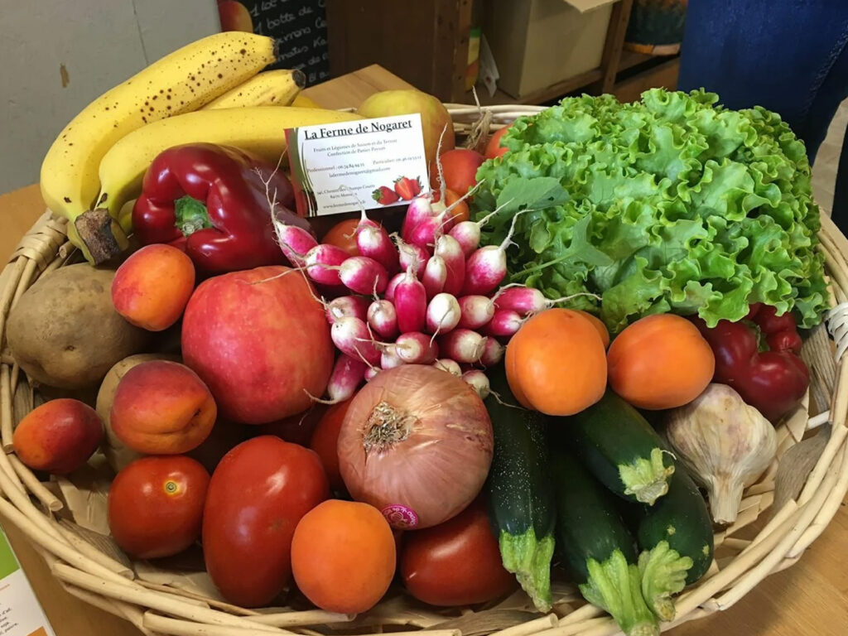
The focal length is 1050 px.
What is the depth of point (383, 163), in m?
0.653
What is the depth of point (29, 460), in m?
0.554
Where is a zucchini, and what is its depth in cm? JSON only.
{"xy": [521, 491], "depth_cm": 51.8}
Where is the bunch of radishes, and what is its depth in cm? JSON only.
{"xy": [415, 296], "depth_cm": 55.8}
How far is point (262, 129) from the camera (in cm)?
69.0
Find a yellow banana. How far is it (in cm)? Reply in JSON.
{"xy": [202, 129], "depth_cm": 67.3}
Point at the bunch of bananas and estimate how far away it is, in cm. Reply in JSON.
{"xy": [168, 120], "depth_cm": 67.5}
